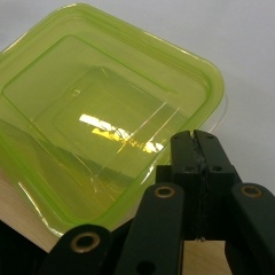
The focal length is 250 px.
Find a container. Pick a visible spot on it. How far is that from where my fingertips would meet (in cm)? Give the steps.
Where the fingertips would meet: pixel (190, 151), depth ≈ 11.2 cm
Container: pixel (88, 109), depth ≈ 20.1 cm
Ahead = object depth − fingertip depth = 20.1 − 11.2 = 8.9 cm
Right of the fingertips ≈ -7.5 cm
Down from the fingertips ≈ -2.9 cm
Straight-line distance = √(ahead² + right² + down²) = √(8.9² + (-7.5)² + (-2.9)²) = 12.0 cm
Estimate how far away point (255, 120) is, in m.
0.171
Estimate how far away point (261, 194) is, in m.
0.071
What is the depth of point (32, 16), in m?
0.286
